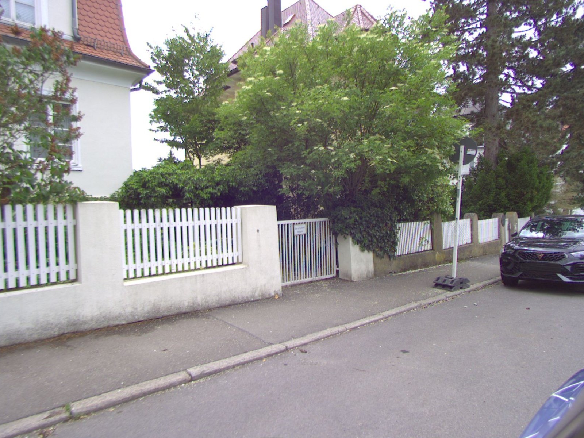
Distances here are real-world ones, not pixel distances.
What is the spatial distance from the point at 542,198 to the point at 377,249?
524 inches

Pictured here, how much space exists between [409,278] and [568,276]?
299 cm

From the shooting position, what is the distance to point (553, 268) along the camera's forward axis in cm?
772

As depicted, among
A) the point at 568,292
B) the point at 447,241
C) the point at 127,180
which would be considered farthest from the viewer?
the point at 447,241

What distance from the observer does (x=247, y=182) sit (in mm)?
9280

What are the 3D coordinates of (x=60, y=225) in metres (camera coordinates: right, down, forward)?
(-2.85, 0.08, 4.30)

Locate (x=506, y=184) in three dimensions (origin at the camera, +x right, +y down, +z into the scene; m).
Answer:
(9.78, -1.53, 17.11)

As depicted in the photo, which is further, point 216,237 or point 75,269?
point 216,237

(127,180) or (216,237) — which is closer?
(216,237)

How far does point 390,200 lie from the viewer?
9.29 metres

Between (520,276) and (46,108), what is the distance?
9.65m

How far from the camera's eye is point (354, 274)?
27.2 ft

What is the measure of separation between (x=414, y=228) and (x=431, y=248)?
3.81 feet

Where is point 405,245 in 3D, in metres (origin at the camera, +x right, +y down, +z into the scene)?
(3.07, 0.68, 10.03)

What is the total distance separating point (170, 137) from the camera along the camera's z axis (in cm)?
1317

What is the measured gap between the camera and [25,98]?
136 inches

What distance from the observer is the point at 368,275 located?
337 inches

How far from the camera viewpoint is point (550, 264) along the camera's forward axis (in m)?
7.76

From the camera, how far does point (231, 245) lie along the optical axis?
6.37 meters

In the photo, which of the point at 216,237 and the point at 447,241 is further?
the point at 447,241

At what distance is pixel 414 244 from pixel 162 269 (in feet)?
24.0

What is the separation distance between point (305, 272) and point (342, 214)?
1554 millimetres

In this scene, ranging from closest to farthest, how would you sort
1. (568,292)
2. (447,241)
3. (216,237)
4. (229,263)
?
(216,237)
(229,263)
(568,292)
(447,241)
